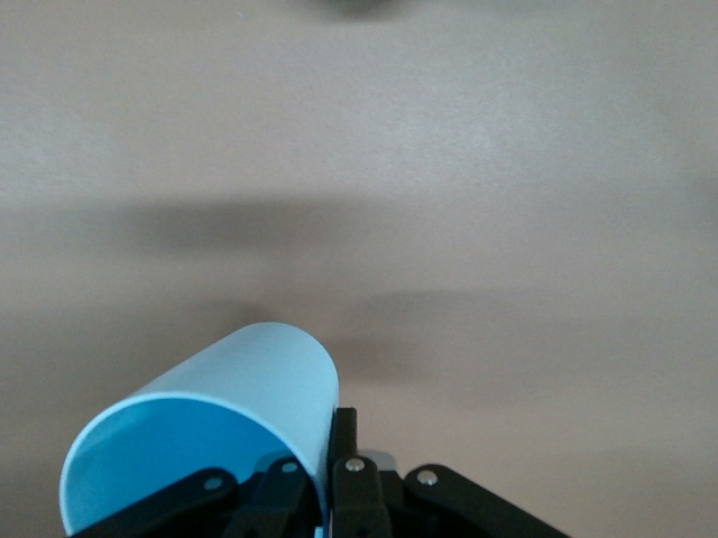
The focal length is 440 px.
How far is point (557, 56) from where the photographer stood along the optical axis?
22.4 centimetres

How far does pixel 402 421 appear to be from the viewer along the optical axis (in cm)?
27.2

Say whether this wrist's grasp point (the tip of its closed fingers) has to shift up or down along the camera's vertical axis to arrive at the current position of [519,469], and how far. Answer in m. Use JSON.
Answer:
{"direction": "down", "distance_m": 0.070}

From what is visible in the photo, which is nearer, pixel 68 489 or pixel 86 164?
pixel 68 489

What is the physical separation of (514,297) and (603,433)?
4.44 inches

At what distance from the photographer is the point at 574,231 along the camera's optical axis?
0.246 meters

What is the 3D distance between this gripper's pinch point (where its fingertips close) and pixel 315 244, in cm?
11.1

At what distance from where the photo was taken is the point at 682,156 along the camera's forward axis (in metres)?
0.237

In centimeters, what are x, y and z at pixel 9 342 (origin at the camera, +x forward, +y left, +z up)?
(25.4, 20.8, -4.2)

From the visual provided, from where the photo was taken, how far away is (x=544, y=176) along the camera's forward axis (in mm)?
239

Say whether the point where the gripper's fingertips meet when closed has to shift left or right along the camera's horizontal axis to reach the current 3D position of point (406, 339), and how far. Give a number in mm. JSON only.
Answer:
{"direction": "right", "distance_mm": 38}

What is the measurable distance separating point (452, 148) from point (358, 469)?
6.93 inches

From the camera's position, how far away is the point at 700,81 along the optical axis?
0.229 metres

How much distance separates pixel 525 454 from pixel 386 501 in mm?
208

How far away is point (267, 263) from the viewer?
24.7 centimetres

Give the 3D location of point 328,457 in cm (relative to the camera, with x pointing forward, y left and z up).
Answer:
(12.8, 1.0, -5.5)

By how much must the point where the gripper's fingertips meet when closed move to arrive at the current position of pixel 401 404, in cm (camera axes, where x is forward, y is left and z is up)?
(10.5, -3.5, -2.3)

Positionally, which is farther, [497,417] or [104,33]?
[497,417]

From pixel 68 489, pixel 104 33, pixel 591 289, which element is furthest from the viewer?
pixel 591 289

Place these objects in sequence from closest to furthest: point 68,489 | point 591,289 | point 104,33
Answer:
point 68,489 → point 104,33 → point 591,289

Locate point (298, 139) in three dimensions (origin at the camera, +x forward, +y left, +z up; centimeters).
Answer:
(23.2, 3.4, 7.0)

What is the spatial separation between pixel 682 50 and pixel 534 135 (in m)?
0.085

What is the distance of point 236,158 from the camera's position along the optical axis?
23.3cm

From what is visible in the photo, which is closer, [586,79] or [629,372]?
[586,79]

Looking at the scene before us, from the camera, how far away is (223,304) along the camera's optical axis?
25.2cm

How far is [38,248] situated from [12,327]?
0.052 meters

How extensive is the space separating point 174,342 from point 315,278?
93 mm
